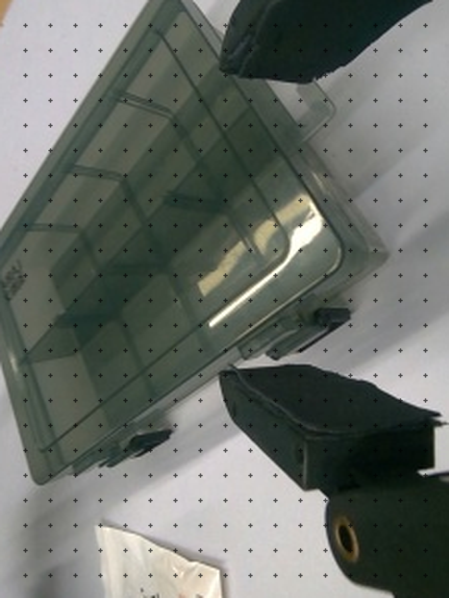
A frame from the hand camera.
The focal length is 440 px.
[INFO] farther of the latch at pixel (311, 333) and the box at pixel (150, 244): box
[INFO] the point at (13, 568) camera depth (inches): 13.5
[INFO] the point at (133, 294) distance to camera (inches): 9.4
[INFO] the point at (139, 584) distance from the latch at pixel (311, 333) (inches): 7.7
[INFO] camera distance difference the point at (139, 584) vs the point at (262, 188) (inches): 4.7
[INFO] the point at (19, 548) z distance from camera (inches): 13.3
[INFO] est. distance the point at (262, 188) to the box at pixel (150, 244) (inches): 3.1
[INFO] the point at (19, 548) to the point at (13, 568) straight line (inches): 0.8
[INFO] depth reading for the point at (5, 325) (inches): 9.9
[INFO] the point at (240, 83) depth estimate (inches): 5.6
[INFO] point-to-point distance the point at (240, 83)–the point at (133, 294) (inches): 5.2
